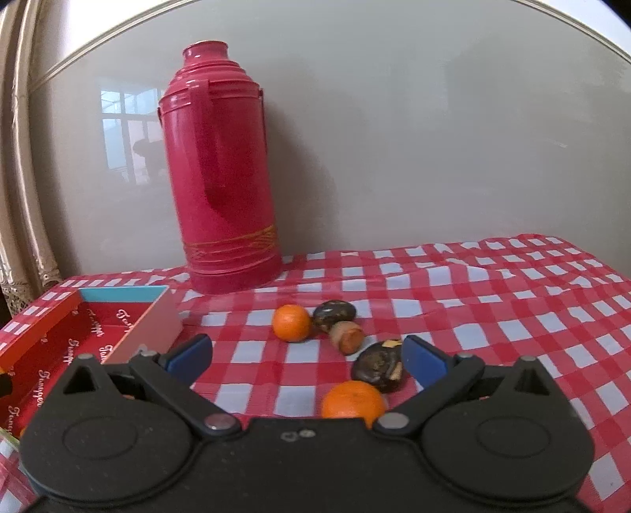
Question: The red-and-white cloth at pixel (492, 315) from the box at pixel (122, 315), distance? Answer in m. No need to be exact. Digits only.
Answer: 0.46

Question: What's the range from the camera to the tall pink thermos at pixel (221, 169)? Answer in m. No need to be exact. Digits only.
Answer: 0.34

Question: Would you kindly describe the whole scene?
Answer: A black gripper with blue pads reaches over a table covered in a red-and-white checked cloth. On the cloth are two small orange fruits, a few dark and brown rounded items, a tall pinkish-red flask and an open box with a red interior. Behind the table is a glossy grey wall panel, with a curtain at the left edge.

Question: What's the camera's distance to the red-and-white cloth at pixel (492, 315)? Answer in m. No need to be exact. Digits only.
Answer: 0.28

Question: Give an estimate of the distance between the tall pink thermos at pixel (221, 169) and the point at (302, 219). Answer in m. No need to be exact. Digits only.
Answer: 0.21

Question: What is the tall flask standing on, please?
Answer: The checked tablecloth

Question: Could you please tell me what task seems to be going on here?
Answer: Possibly picking up items from the table

